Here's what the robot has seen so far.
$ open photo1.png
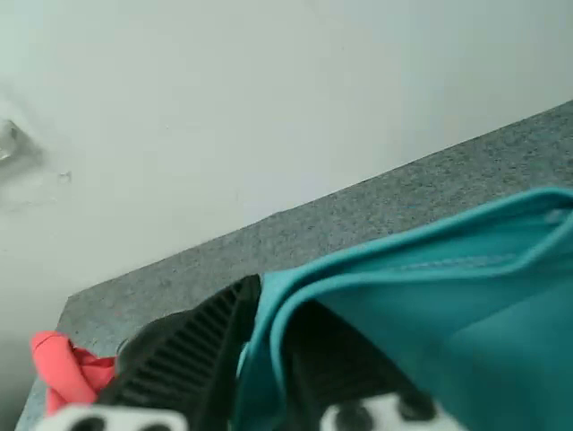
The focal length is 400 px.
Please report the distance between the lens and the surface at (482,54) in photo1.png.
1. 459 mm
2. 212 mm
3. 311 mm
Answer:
1. 459 mm
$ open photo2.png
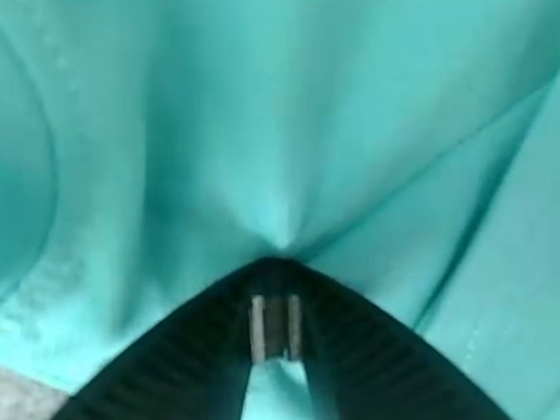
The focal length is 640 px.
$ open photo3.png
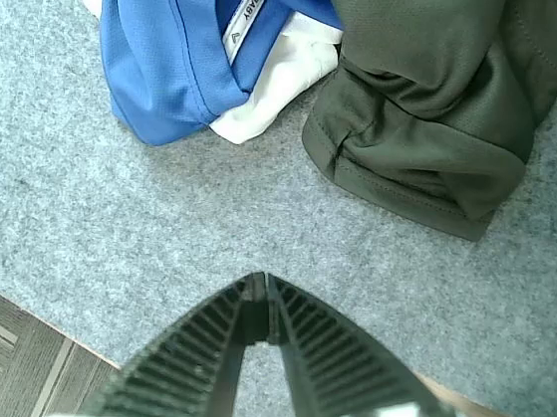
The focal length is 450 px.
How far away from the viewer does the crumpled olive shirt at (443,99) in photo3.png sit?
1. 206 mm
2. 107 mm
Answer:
1. 206 mm
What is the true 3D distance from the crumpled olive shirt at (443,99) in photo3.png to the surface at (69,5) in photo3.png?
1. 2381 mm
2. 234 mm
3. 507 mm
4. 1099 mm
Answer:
2. 234 mm
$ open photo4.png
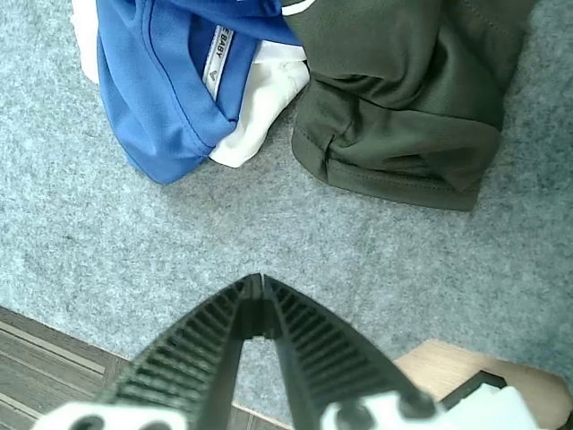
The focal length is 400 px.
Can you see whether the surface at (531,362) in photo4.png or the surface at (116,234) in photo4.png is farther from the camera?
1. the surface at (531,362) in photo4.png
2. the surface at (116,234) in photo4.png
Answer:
2. the surface at (116,234) in photo4.png
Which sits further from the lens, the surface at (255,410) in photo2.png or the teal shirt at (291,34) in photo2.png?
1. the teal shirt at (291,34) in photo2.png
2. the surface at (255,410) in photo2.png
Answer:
2. the surface at (255,410) in photo2.png
